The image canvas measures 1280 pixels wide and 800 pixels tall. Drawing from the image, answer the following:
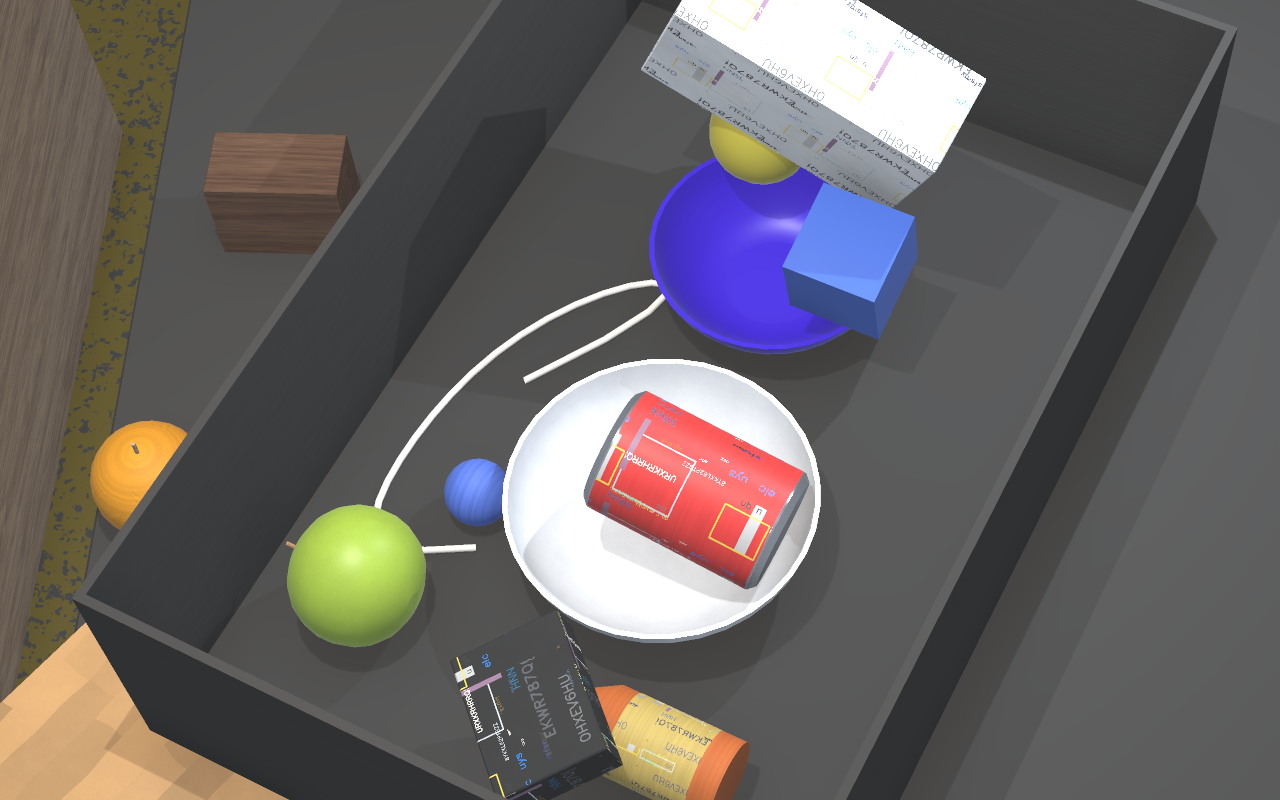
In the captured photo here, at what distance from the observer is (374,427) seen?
146.1 centimetres

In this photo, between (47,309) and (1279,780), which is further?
(47,309)

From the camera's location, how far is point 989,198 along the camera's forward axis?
59.88 inches

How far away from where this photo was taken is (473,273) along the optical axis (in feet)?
4.971

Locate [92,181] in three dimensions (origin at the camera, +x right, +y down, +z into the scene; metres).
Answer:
(-0.548, -0.219, 2.395)

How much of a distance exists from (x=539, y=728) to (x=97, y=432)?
114.5 cm

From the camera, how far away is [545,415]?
1397 mm

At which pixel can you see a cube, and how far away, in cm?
(851, 260), 137.5 cm

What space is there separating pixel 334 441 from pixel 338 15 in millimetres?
352

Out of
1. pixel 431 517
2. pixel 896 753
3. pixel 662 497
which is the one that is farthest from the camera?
pixel 431 517

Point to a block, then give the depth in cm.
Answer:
(278,189), 148.1 cm

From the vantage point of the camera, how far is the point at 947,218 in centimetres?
151.5

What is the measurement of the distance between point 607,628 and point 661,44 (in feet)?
1.093

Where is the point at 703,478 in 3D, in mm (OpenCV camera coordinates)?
(35, 43, 1319)

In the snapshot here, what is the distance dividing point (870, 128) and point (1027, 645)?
0.308 meters

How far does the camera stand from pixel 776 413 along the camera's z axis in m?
1.392

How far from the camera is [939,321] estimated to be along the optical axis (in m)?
1.476

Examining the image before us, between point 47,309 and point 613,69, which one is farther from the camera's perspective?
point 47,309

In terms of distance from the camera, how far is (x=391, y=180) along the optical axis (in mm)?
1368
